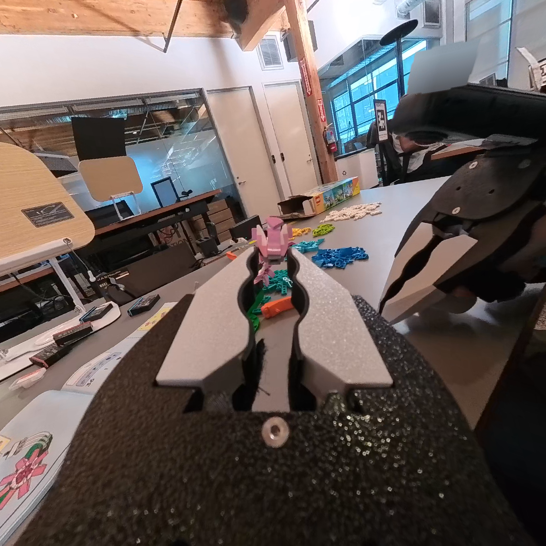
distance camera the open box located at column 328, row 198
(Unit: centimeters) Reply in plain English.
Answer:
Roughly 77.9cm.
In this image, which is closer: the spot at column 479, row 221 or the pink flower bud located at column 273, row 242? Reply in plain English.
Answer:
The pink flower bud located at column 273, row 242 is in front.
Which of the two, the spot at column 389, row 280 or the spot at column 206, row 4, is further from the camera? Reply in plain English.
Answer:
The spot at column 206, row 4 is further.
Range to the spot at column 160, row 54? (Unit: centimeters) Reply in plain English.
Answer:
That's 332.3cm.
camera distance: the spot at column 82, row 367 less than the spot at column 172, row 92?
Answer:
Yes
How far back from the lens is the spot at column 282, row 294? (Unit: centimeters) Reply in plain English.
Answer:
Estimated at 33.4cm.
